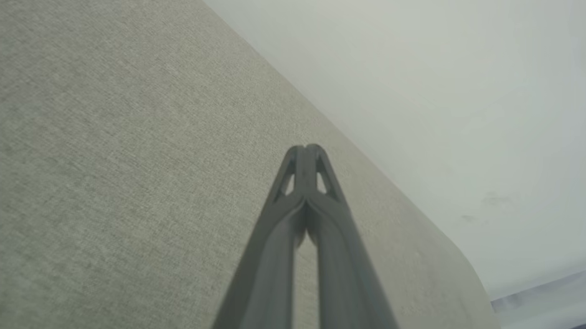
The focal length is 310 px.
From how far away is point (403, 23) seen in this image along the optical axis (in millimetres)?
558

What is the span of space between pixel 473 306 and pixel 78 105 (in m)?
0.585

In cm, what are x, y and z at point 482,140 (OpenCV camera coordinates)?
(46.7, -5.8, 70.8)

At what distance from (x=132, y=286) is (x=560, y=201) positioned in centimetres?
105.6

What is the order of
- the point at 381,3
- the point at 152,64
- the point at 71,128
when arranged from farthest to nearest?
the point at 381,3, the point at 152,64, the point at 71,128

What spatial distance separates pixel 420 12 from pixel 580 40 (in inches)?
13.74

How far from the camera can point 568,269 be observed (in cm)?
100.3

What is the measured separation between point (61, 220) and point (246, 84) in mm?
222

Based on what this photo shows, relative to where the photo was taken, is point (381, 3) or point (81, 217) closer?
point (81, 217)

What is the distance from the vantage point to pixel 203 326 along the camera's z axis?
0.605 ft

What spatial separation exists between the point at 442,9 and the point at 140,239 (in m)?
0.617

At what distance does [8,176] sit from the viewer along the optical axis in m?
0.152

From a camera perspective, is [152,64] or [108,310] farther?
[152,64]

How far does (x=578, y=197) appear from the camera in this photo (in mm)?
789

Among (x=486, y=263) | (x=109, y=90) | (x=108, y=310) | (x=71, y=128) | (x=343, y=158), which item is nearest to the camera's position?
(x=108, y=310)

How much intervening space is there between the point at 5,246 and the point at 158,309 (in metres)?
0.074

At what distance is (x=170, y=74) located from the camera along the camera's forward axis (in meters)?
0.257

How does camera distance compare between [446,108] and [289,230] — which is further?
[446,108]

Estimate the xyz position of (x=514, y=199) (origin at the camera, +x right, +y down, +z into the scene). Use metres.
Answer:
(0.624, 0.102, 0.818)

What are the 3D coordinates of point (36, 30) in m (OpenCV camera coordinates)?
(-0.163, -0.085, 0.193)

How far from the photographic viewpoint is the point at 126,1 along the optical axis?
0.267 m

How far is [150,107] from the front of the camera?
0.226 m

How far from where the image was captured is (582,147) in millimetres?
688
